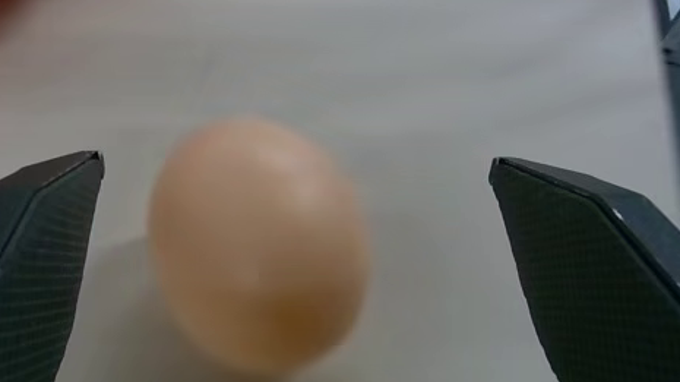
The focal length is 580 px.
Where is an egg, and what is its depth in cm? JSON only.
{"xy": [256, 230], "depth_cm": 10.1}
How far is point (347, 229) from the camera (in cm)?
10.7
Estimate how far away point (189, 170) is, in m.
0.11
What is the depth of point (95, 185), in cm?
9.6
